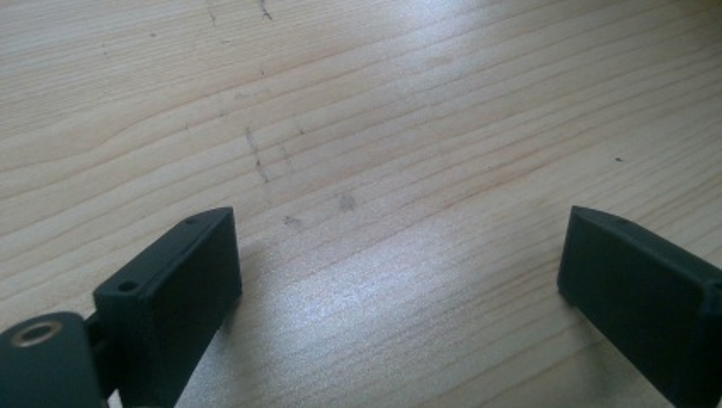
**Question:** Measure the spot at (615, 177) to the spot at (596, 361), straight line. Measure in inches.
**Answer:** About 2.3 in, straight-line.

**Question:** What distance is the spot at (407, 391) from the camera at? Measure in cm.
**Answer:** The spot at (407, 391) sits about 9.0 cm away.

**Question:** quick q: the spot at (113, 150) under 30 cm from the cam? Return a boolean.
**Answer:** true

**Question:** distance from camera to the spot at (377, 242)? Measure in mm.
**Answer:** About 108 mm from the camera.

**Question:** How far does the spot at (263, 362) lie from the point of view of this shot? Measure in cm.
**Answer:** It's about 9.3 cm away.

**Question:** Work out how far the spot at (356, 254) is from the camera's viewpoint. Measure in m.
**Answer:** Maybe 0.106 m.

